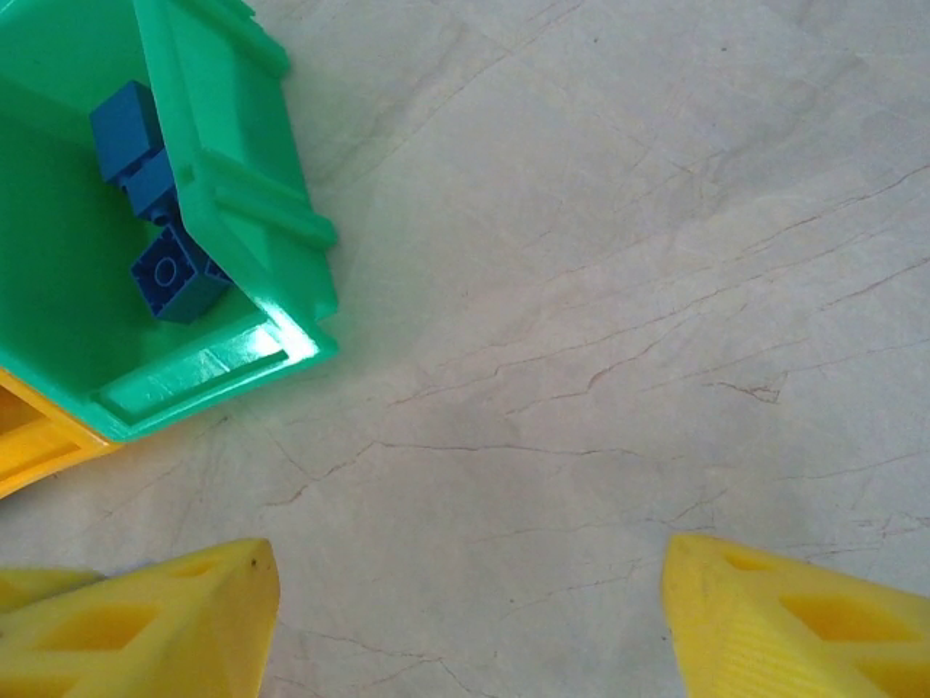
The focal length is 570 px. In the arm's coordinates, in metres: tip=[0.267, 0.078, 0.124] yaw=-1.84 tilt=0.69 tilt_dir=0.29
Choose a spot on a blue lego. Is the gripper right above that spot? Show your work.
Blue lego: at (124, 122)
Going straight down, the gripper lands at: (597, 485)
Offset right in the picture ≈ -0.200 m
Offset up in the picture ≈ 0.157 m
Picture right, in the arm's axes = (cos(yaw), sin(yaw)) = (cos(-1.84), sin(-1.84)) = (-0.266, -0.964)
Picture up, in the arm's axes = (-sin(yaw), cos(yaw)) = (0.964, -0.266)
Move = offset right · picture right + offset up · picture up = -0.200 · (-0.266, -0.964) + 0.157 · (0.964, -0.266) = (0.205, 0.151) m
Goal = tip + move = (0.267, 0.078) + (0.205, 0.151) = (0.472, 0.229) m
Distance to move = √(0.205² + 0.151²) = 0.255 m
Lined up (within 0.02 m)? 0.255 ≥ 0.02, so no
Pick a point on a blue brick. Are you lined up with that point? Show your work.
Blue brick: at (150, 188)
Going straight down, the gripper lands at: (597, 485)
Offset right in the picture ≈ -0.182 m
Offset up in the picture ≈ 0.124 m
Picture right, in the arm's axes = (cos(yaw), sin(yaw)) = (cos(-1.84), sin(-1.84)) = (-0.266, -0.964)
Picture up, in the arm's axes = (-sin(yaw), cos(yaw)) = (0.964, -0.266)
Move = offset right · picture right + offset up · picture up = -0.182 · (-0.266, -0.964) + 0.124 · (0.964, -0.266) = (0.168, 0.142) m
Goal = tip + move = (0.267, 0.078) + (0.168, 0.142) = (0.435, 0.220) m
Distance to move = √(0.168² + 0.142²) = 0.220 m
Lined up (within 0.02 m)? 0.220 ≥ 0.02, so no
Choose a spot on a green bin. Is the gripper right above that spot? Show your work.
Green bin: at (82, 338)
Going straight down, the gripper lands at: (597, 485)
Offset right in the picture ≈ -0.206 m
Offset up in the picture ≈ 0.058 m
Picture right, in the arm's axes = (cos(yaw), sin(yaw)) = (cos(-1.84), sin(-1.84)) = (-0.266, -0.964)
Picture up, in the arm's axes = (-sin(yaw), cos(yaw)) = (0.964, -0.266)
Move = offset right · picture right + offset up · picture up = -0.206 · (-0.266, -0.964) + 0.058 · (0.964, -0.266) = (0.111, 0.183) m
Goal = tip + move = (0.267, 0.078) + (0.111, 0.183) = (0.378, 0.261) m
Distance to move = √(0.111² + 0.183²) = 0.214 m
Lined up (within 0.02 m)? 0.214 ≥ 0.02, so no
